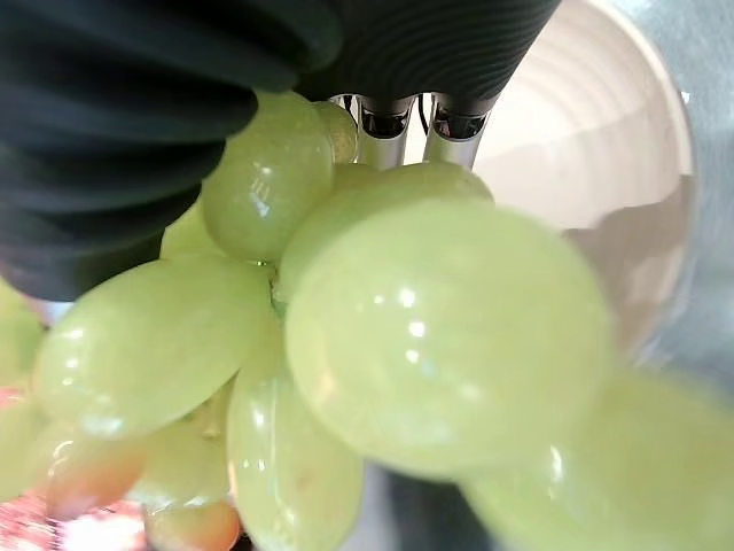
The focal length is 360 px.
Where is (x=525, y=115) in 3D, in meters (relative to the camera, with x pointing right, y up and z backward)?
(0.073, 0.076, -0.153)

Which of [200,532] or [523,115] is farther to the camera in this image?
[523,115]

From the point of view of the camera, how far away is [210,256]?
8.7cm

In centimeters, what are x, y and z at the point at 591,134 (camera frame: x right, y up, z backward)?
(9.0, 6.0, -13.6)

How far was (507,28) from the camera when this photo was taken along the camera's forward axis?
3.15 inches

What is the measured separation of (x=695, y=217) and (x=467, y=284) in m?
0.103

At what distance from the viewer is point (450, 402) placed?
70 mm

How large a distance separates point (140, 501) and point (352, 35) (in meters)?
0.121

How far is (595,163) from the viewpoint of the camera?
0.135 metres

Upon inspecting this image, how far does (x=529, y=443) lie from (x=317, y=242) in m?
0.063

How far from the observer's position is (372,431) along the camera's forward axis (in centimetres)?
7.7

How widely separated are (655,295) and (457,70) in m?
0.096

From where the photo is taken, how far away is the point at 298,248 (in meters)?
0.093

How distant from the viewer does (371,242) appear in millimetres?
80

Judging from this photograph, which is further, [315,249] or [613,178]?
[613,178]

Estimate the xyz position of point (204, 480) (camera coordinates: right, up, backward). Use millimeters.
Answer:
(-41, -51, -100)

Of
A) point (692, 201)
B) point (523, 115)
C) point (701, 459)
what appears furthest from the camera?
point (523, 115)

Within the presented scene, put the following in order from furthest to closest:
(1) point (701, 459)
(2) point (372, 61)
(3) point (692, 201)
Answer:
(3) point (692, 201), (2) point (372, 61), (1) point (701, 459)

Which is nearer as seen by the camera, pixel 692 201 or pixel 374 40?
pixel 374 40

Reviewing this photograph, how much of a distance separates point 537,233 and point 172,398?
8.6 centimetres

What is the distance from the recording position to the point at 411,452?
0.073m

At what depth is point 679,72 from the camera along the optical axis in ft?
0.393

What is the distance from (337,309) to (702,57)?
149mm
